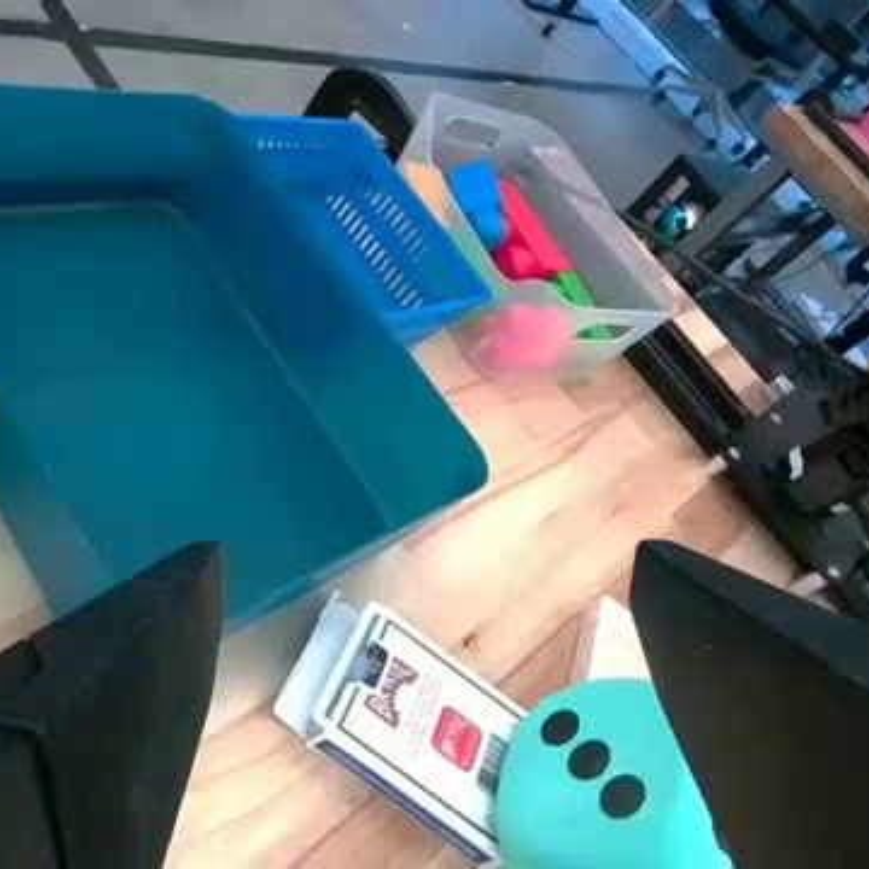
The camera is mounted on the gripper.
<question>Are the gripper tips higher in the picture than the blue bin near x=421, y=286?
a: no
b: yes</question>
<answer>a</answer>
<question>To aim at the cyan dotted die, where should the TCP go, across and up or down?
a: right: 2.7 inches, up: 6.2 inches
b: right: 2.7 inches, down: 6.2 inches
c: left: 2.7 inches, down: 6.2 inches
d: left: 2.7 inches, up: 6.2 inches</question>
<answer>b</answer>
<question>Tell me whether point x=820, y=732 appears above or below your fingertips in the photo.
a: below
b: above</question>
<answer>a</answer>
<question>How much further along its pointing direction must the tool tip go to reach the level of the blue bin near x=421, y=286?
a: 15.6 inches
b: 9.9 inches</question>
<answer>a</answer>
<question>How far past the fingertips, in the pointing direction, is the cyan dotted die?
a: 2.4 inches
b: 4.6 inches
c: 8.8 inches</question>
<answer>b</answer>
